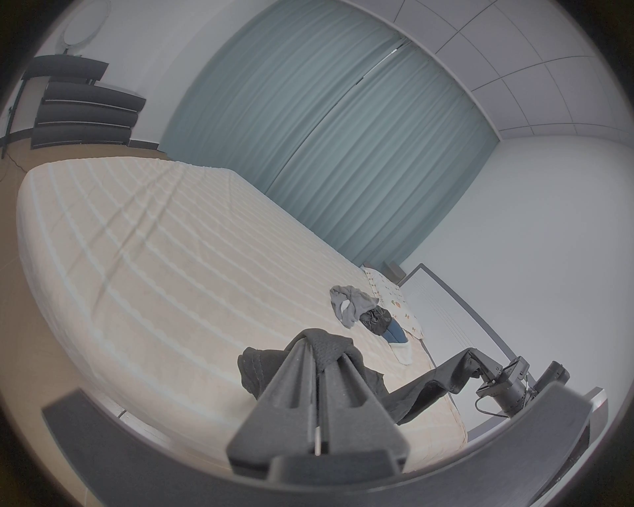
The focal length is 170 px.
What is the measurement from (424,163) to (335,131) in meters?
0.981

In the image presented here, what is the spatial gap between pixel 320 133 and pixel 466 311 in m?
1.931

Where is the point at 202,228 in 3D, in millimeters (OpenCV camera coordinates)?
(-382, -84, 509)

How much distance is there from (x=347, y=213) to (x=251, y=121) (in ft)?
4.564

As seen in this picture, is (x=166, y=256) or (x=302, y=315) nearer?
(x=166, y=256)

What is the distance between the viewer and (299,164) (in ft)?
5.164

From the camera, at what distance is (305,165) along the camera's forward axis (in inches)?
62.06

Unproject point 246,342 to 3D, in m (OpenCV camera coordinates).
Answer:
(-0.153, 0.194, 0.332)

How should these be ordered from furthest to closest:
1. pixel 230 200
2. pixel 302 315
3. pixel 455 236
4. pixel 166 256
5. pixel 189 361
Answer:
1. pixel 455 236
2. pixel 230 200
3. pixel 302 315
4. pixel 166 256
5. pixel 189 361

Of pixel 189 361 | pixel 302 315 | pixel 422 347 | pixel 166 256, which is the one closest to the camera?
pixel 189 361

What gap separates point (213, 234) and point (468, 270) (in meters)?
1.670

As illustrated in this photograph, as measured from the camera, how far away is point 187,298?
30.5 cm

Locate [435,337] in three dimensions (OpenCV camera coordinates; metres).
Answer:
(0.843, 0.600, 0.985)

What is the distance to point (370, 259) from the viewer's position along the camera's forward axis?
1.928 m

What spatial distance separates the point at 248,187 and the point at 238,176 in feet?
0.666

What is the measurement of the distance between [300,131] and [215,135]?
94.4 cm

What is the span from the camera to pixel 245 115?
138.3cm

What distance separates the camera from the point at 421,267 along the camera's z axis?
1.548m

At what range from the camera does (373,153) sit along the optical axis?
1507 millimetres

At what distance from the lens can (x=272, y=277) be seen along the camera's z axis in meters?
0.584

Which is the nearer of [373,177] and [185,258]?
[185,258]

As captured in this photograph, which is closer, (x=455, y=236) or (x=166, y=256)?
(x=166, y=256)

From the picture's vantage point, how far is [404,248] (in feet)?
6.114
